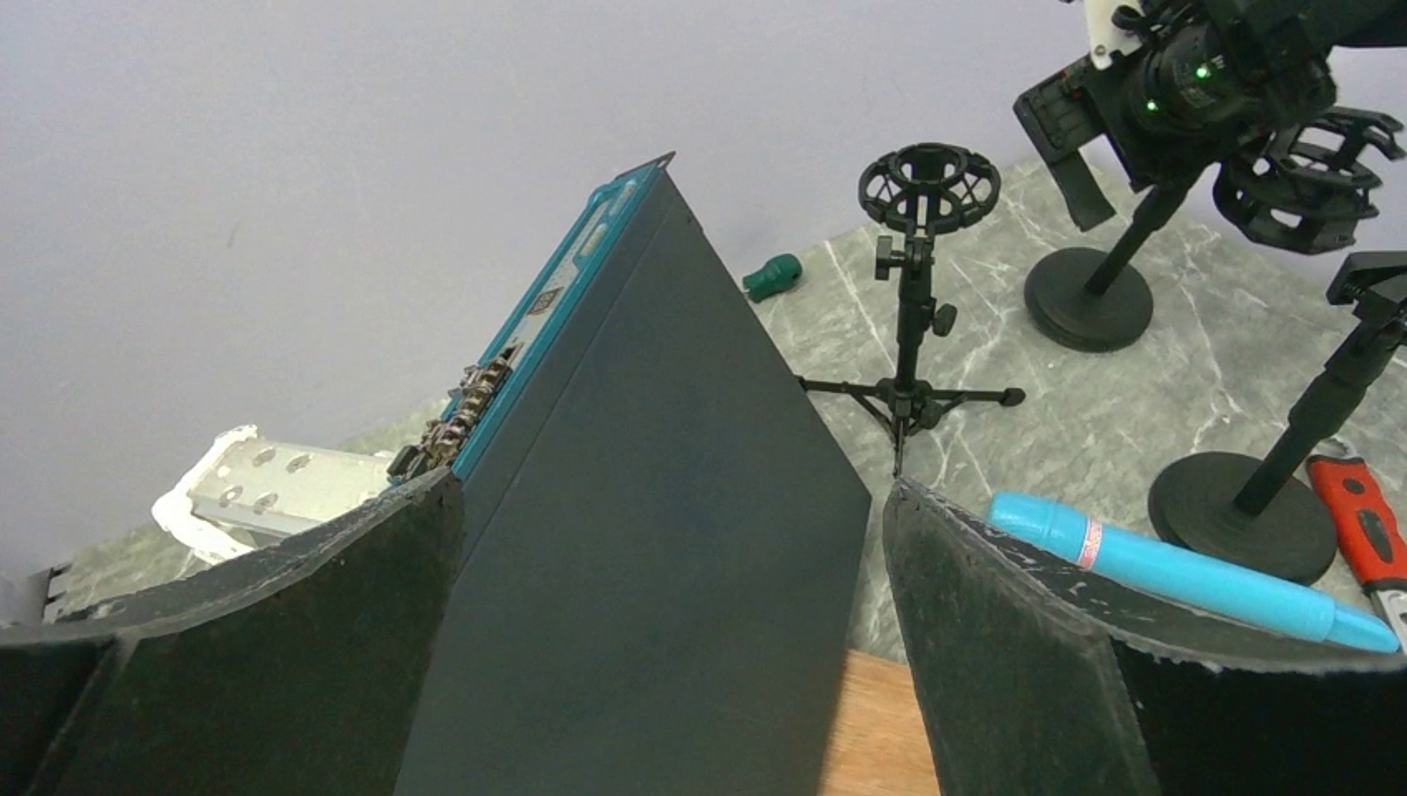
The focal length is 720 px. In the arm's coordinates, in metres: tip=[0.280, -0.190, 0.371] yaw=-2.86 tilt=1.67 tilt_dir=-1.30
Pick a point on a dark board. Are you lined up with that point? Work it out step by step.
Dark board: at (647, 548)
Spot straight below the gripper: below the picture
Error right in the picture: about -0.034 m
Error up in the picture: about 0.083 m
Picture right, in the arm's axes = (cos(yaw), sin(yaw)) = (cos(-2.86), sin(-2.86)) = (-0.961, -0.278)
Picture up, in the arm's axes = (-sin(yaw), cos(yaw)) = (0.278, -0.961)
Move = error right * picture right + error up * picture up = -0.034 * (-0.961, -0.278) + 0.083 * (0.278, -0.961) = (0.056, -0.070) m
New position = tip + move = (0.280, -0.190) + (0.056, -0.070) = (0.336, -0.260) m
Distance to move = sqrt(0.056^2 + (-0.070)^2) = 0.090 m
Lined up (within 0.02 m)? 0.090 >= 0.02, so no
